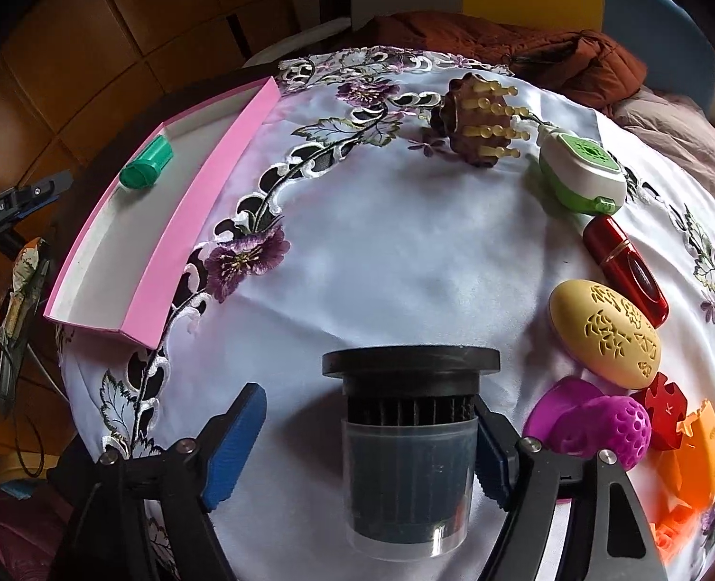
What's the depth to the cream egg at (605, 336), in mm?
About 88mm
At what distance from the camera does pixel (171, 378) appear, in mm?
About 139mm
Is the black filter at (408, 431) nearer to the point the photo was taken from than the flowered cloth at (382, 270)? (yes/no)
Yes
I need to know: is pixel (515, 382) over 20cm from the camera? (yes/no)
No
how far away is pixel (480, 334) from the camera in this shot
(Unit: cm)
About 12.1cm
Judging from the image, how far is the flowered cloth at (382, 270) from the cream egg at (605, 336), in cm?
About 11.0cm
